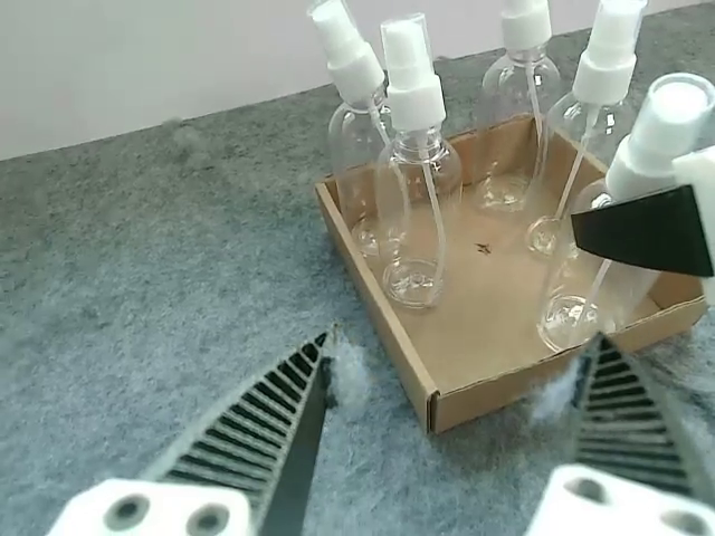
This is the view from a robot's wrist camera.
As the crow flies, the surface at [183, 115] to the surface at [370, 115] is 246 millimeters.
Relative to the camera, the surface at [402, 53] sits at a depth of 195 millimeters.
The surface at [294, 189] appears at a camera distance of 360 millimeters.
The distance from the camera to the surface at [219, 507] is 76 millimeters.
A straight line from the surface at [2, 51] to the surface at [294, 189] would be 235 millimeters long.
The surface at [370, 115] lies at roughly 246 millimeters from the camera.
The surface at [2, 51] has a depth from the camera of 364 millimeters.
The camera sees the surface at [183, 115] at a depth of 430 millimeters.
